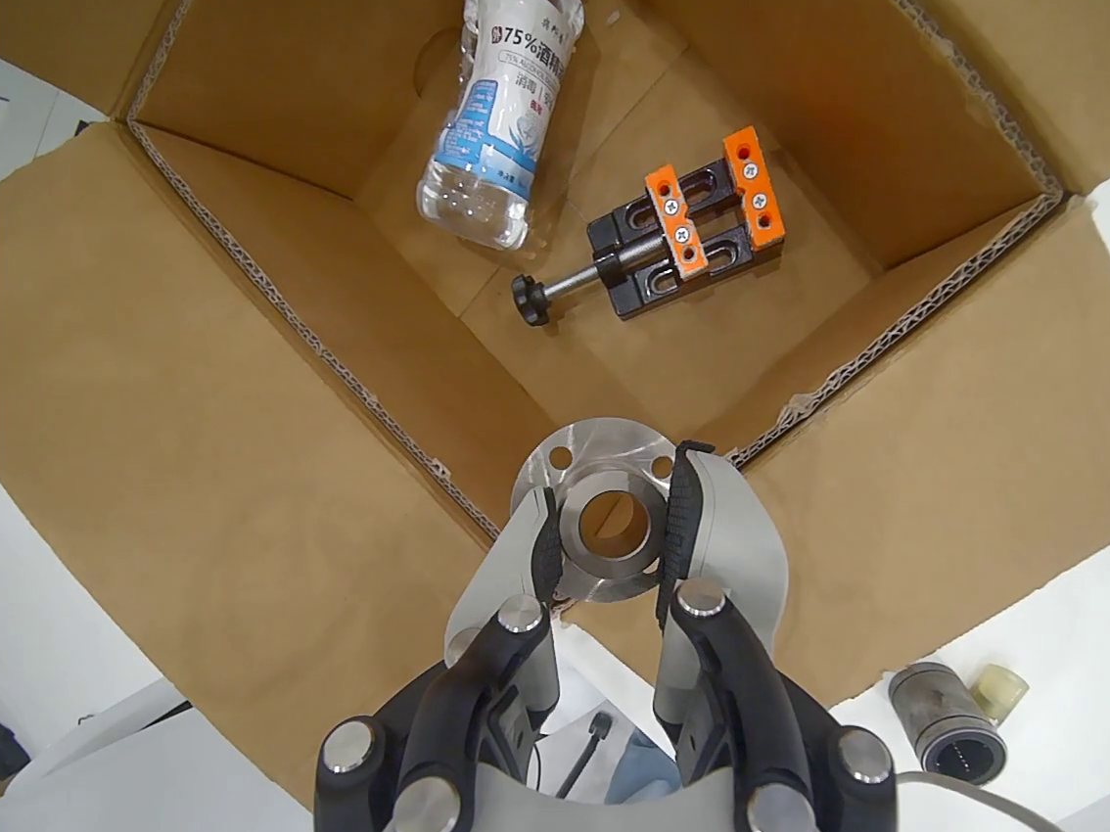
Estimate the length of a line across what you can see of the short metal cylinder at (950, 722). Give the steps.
True span ≈ 5.0 cm
Edges: (911, 744), (979, 707)
Apparent span = √((979 − 911)² + (744 − 707)²) = 77 px
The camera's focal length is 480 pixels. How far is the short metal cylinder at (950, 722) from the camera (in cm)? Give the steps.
Depth = focal length × true span / apparent span = 480 × 5.0 / 77 = 31.2 cm
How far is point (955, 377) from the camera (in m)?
0.150
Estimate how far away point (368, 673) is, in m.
0.186
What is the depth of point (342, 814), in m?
0.063
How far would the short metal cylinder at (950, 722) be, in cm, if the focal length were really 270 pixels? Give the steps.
Depth = focal length × true span / apparent span = 270 × 5.0 / 77 = 17.5 cm
